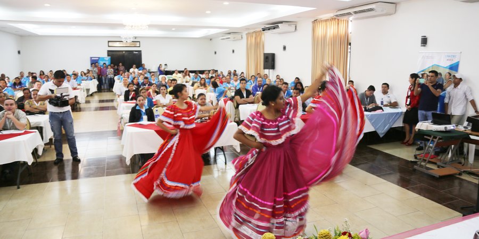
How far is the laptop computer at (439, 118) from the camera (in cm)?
581.6
